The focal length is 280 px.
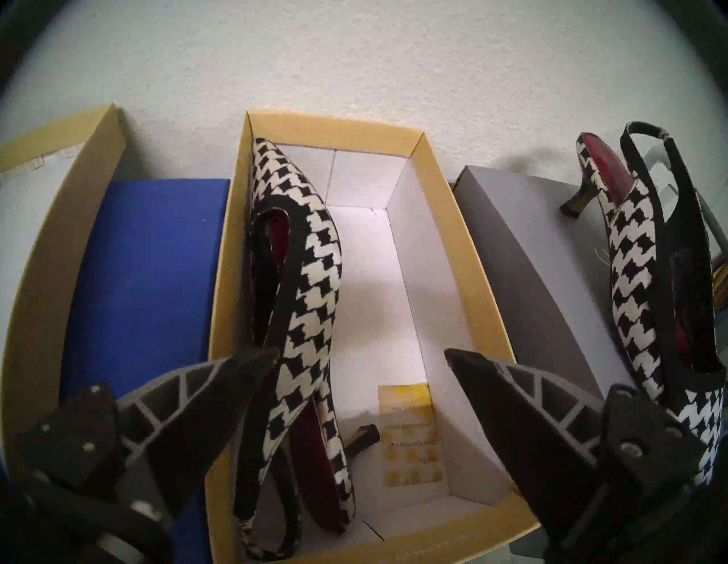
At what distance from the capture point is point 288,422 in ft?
0.404

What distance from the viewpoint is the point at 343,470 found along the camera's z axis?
0.448ft

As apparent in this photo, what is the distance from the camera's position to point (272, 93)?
0.620ft

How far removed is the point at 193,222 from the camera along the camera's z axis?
0.509 feet

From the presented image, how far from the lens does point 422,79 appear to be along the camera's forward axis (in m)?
0.196

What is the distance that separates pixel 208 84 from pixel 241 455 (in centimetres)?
23.2

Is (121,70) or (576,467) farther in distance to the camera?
(121,70)

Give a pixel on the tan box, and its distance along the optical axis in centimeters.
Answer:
(464, 252), 17.5 centimeters

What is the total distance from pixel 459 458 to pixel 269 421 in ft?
0.443

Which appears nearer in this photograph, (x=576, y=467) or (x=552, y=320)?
(x=576, y=467)

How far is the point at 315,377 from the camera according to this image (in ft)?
0.463

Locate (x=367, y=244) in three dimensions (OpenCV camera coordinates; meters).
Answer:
(0.006, -0.036, 0.273)

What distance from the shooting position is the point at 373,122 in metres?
0.212

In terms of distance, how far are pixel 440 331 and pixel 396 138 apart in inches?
6.31

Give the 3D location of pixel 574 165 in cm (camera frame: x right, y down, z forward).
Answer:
(25.1, -13.6, 29.0)

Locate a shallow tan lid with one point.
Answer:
(58,252)

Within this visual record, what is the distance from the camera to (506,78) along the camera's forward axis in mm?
199

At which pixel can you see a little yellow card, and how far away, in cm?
(409, 435), 19.5 cm

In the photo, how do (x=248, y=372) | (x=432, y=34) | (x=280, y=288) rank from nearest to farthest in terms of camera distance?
(x=248, y=372), (x=280, y=288), (x=432, y=34)

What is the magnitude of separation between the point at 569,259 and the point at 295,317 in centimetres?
17.7

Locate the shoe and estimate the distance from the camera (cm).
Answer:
(312, 282), 15.0 cm
